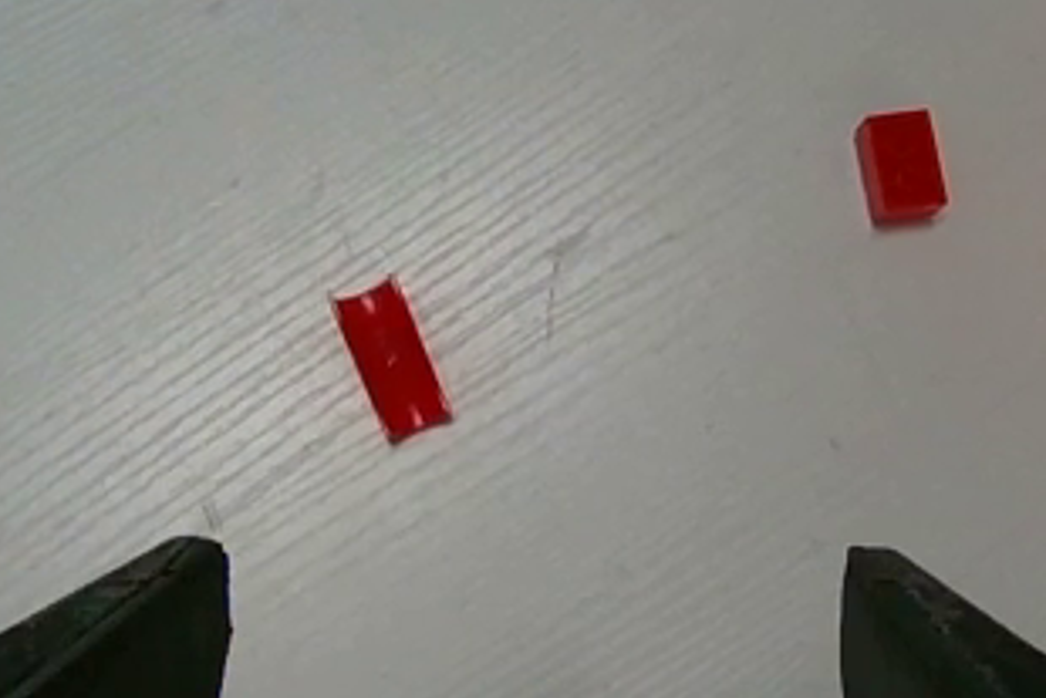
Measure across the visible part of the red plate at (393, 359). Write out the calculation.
Physical size: about 3.4 cm
Edge pixels: (363, 290), (421, 430)
Size in the image = sqrt((421 - 363)^2 + (430 - 290)^2) = 152 px
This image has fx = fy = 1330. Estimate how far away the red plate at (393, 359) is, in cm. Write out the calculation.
Depth = focal length * physical size / size in the image = 1330 * 3.4 / 152 = 29.8 cm
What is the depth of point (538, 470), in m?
0.304
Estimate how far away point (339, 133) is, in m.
0.313
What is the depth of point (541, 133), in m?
0.317
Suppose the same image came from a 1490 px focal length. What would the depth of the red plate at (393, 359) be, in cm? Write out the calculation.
Depth = focal length * physical size / size in the image = 1490 * 3.4 / 152 = 33.3 cm
